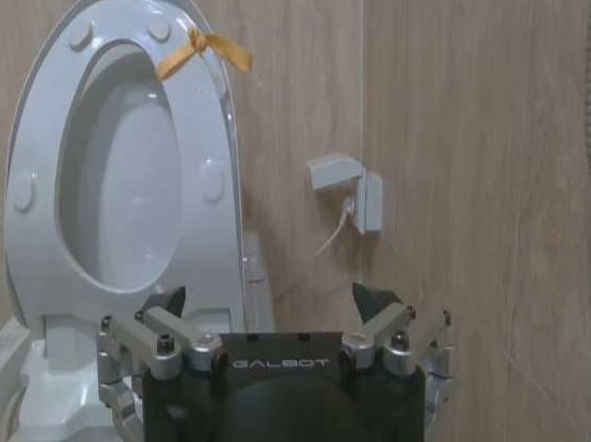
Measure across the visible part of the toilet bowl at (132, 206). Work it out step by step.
Actual size ~ 36.4 cm
Edge pixels: (4, 214), (239, 200)
Size in the image = sqrt((239 - 4)**2 + (214 - 200)**2) = 235 px
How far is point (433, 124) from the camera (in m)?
0.54
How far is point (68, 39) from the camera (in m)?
0.56
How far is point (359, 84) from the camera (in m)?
0.88
